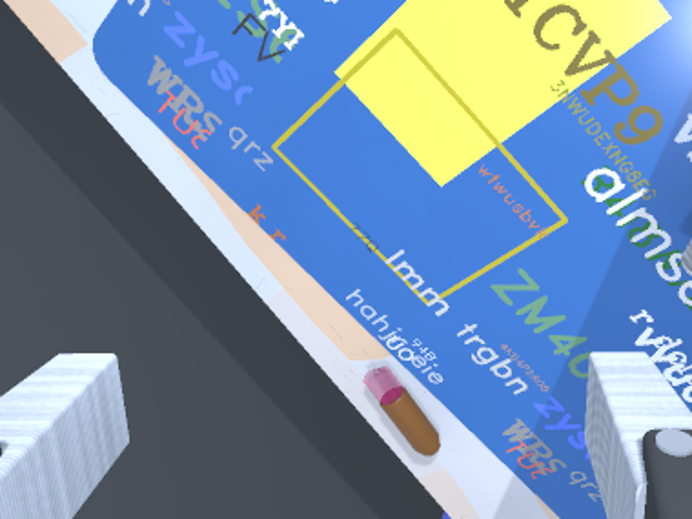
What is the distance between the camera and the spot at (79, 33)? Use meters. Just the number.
0.294

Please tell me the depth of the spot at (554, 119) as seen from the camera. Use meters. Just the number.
0.226

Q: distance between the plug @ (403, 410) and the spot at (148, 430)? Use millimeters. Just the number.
282

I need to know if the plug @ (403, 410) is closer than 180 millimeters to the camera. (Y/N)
N

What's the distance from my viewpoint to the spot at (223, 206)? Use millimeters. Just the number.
316

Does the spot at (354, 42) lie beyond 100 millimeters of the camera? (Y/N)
Y

